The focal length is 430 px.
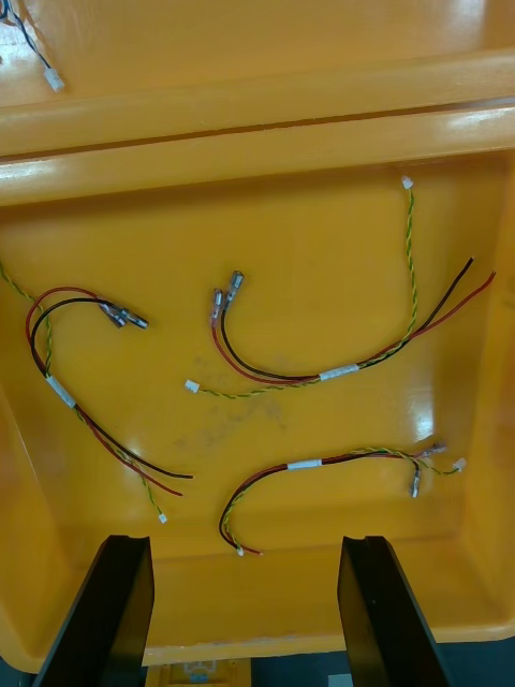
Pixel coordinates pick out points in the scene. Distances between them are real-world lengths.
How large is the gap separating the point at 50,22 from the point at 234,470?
10.38 inches

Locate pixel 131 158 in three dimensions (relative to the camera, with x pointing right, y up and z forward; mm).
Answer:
(-42, 67, 152)

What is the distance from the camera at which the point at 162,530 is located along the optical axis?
311 millimetres

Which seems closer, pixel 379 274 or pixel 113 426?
pixel 379 274

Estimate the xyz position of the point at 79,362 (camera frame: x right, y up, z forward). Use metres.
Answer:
(-0.101, -0.011, 0.254)

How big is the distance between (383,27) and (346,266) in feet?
0.36

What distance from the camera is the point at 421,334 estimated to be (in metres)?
0.25

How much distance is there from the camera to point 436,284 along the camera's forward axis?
0.784ft

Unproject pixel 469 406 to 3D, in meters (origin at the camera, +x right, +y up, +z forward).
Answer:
(0.144, -0.041, 0.273)

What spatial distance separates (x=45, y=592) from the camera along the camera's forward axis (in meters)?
0.29

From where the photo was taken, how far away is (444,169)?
21.5 centimetres

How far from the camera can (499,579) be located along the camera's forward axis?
0.882 ft

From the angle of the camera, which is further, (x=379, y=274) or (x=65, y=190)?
(x=379, y=274)

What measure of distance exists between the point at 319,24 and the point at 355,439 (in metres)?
0.23

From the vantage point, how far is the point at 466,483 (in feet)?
0.98

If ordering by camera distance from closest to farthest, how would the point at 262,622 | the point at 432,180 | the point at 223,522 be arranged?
1. the point at 432,180
2. the point at 262,622
3. the point at 223,522

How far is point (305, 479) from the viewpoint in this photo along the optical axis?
0.964ft

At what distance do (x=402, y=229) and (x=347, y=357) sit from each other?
0.261ft

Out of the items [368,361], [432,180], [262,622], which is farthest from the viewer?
[262,622]

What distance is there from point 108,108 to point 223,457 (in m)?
0.21

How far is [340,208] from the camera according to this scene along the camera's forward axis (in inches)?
8.72

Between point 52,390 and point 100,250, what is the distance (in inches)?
3.78

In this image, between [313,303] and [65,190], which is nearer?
[65,190]
